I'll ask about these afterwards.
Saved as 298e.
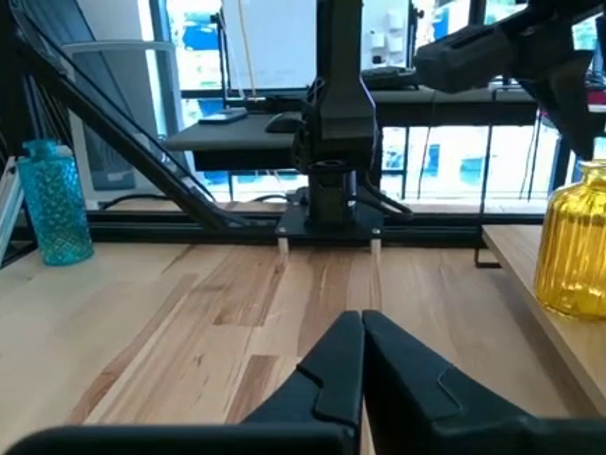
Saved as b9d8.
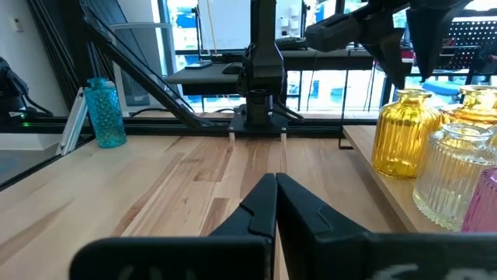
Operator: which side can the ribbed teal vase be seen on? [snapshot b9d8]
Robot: Left
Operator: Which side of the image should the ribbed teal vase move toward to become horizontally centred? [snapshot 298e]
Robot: Right
